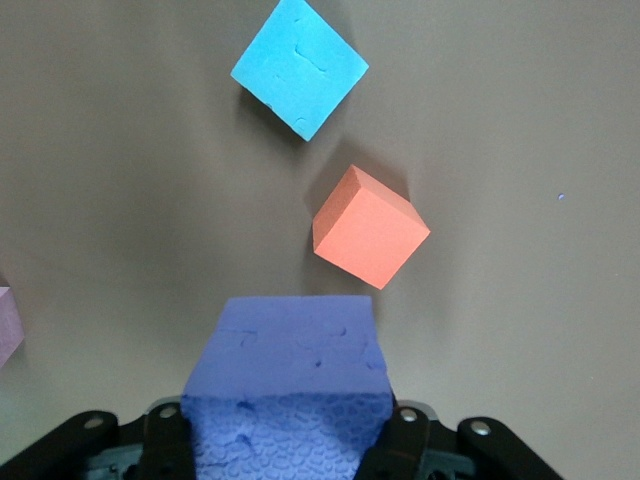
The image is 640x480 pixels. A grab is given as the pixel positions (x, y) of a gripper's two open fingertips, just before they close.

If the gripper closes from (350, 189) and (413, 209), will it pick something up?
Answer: No

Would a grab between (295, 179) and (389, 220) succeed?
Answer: No

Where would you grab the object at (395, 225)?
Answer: [[349, 275], [420, 190]]

